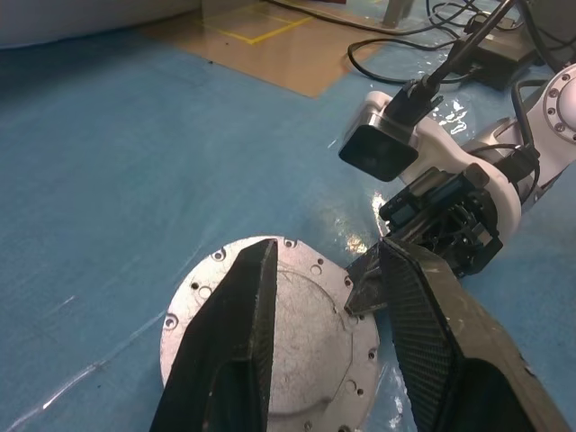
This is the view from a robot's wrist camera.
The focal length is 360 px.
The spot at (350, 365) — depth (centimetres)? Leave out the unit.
15.0

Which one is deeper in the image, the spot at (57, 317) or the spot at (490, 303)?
spot at (490, 303)

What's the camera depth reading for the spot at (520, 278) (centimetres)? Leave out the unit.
25.1

